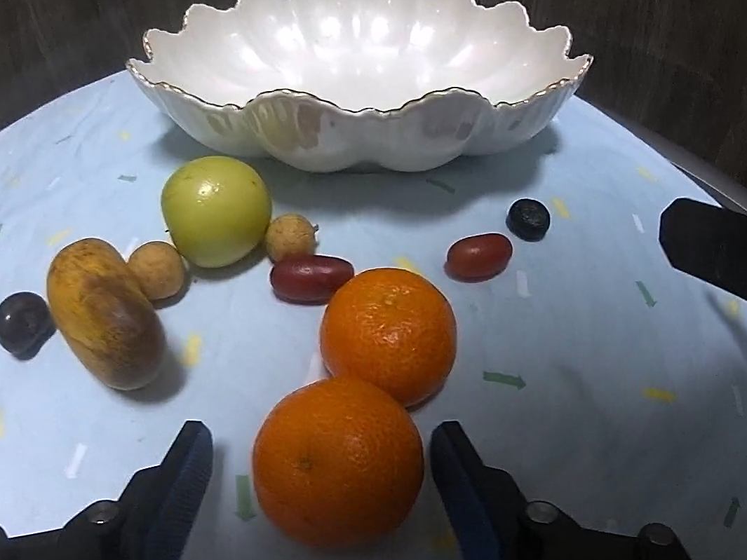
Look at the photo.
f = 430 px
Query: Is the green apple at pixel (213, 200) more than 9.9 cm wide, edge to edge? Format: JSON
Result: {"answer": false}
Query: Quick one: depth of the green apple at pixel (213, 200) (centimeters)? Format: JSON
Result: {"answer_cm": 16}
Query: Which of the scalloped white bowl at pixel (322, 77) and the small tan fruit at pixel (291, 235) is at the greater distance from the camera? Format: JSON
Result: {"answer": "scalloped white bowl"}
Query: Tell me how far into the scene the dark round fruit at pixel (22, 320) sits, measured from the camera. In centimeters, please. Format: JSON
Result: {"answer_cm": 16}
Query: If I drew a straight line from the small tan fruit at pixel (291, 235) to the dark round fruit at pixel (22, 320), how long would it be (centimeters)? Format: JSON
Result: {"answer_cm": 13}
